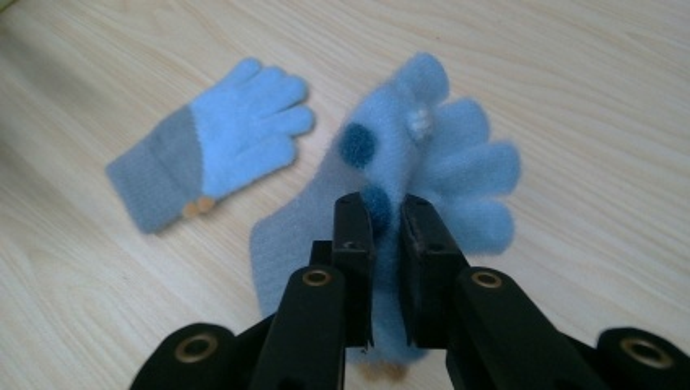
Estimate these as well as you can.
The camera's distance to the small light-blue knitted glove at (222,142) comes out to 23 cm.
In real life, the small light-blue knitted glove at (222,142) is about 13 cm long.
